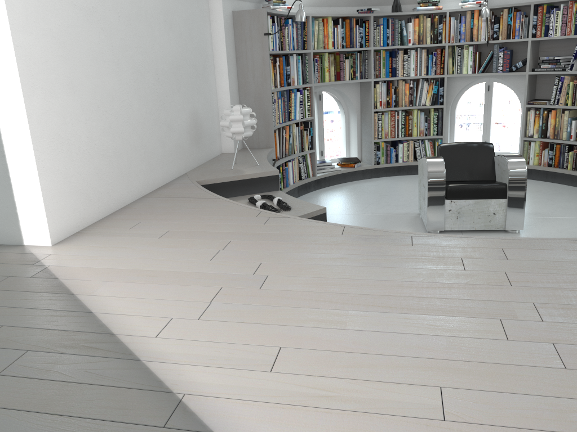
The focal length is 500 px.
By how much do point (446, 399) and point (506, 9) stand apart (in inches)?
226

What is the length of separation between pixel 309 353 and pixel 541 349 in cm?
69

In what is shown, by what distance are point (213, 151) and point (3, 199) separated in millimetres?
2386

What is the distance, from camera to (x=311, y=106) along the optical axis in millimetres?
5892

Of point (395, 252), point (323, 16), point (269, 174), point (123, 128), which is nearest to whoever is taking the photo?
point (395, 252)

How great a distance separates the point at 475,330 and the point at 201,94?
11.5ft

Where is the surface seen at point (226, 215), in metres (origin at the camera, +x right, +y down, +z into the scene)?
(-0.37, 0.09, 2.95)

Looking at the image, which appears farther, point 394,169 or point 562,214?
point 394,169

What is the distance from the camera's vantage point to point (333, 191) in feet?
19.9

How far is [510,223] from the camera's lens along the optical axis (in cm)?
433

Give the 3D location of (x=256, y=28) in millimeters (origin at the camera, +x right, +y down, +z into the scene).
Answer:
(-317, -1693, 4890)

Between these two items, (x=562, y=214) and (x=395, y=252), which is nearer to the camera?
(x=395, y=252)

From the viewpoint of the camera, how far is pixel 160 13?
374 centimetres

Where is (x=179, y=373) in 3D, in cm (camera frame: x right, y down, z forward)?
(-32, 50, 146)

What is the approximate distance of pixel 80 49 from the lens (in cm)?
281

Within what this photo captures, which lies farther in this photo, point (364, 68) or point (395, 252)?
point (364, 68)

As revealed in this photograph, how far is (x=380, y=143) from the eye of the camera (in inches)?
257

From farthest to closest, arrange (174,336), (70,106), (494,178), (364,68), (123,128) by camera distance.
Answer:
1. (364,68)
2. (494,178)
3. (123,128)
4. (70,106)
5. (174,336)

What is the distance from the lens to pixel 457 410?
4.09ft

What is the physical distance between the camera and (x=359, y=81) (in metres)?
6.20

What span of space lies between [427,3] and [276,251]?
493 centimetres

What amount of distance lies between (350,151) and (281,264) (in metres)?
4.92

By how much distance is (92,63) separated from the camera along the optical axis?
9.58 feet
